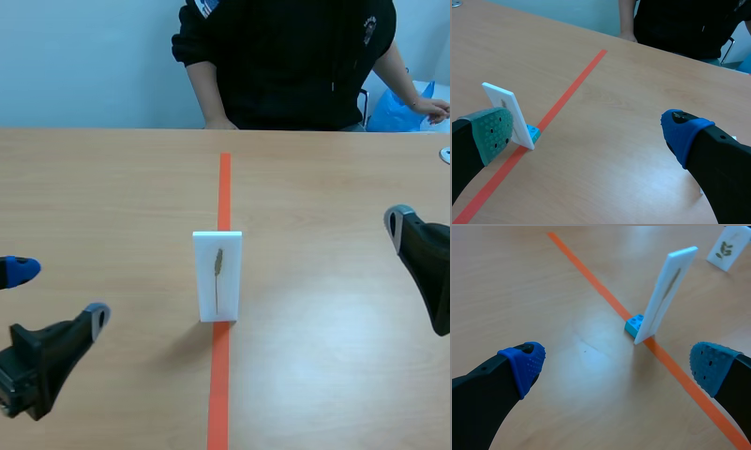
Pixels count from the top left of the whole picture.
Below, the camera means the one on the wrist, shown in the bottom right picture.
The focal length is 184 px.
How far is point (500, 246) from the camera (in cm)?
39.6
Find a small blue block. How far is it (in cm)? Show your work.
Location: (634, 325)
Endpoints: (629, 333), (637, 314)
Apparent span = sqrt((637 - 629)^2 + (333 - 314)^2) = 21 px
Physical span ≈ 3.5 cm
Depth = focal length * physical span / apparent span = 184 * 3.5 / 21 = 30.7 cm
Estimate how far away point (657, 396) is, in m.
0.25
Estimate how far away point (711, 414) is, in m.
0.24
